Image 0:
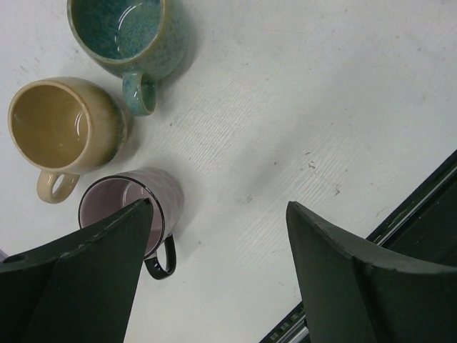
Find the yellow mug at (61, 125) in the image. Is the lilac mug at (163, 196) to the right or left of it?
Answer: right
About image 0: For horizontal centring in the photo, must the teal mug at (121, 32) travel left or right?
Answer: right
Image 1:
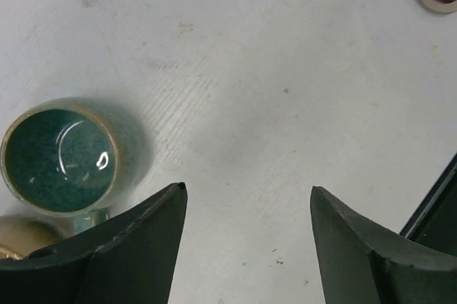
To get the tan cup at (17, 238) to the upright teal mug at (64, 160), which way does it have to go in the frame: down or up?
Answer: up
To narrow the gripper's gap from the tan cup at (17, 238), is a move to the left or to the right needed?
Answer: left
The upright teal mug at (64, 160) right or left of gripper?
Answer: left
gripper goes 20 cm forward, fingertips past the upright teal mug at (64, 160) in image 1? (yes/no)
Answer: yes
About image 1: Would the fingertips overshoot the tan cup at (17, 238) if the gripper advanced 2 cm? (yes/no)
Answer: no
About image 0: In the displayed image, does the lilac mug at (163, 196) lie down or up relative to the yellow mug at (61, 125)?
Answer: down
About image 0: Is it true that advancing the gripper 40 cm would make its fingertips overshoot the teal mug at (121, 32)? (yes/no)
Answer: yes
